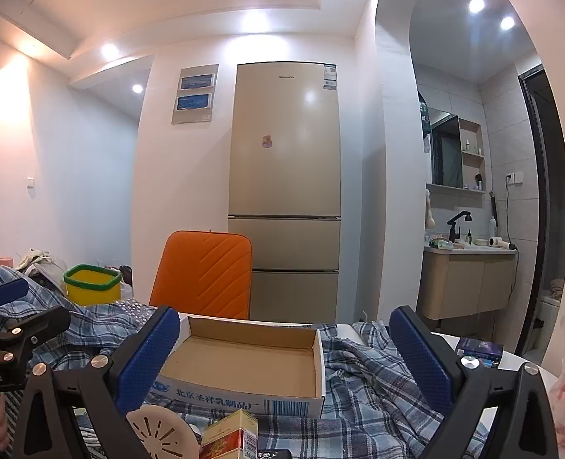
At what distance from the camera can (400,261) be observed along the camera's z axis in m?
1.204

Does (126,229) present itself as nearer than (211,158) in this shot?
No

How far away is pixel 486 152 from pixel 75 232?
13.826 feet

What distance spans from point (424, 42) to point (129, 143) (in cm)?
374.2

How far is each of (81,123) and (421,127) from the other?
131.18 inches

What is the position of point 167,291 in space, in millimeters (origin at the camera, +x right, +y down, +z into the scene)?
(-387, 208, 775)

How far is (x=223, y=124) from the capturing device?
1.636 m

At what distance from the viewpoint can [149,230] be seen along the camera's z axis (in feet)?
5.527

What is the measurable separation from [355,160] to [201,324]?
1.515m

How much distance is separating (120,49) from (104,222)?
7.032 feet

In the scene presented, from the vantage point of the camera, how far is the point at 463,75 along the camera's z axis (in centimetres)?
150.8

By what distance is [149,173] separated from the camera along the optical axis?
1.665 m

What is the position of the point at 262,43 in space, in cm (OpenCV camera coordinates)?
(-16.3, -145.9, 159.6)

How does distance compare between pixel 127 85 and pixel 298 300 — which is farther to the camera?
pixel 127 85

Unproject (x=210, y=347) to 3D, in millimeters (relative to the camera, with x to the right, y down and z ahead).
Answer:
(-123, 200, 386)

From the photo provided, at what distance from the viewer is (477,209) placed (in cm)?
157.9

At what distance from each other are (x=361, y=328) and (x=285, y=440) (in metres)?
0.321

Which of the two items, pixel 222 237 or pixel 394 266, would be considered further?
pixel 394 266

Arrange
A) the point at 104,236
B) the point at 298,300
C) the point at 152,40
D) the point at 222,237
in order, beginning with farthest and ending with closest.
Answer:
1. the point at 104,236
2. the point at 152,40
3. the point at 298,300
4. the point at 222,237

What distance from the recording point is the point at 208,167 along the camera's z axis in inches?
65.03

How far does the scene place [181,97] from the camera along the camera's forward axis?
1.631m

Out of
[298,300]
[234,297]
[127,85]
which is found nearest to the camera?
[234,297]

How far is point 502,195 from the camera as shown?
1.438m
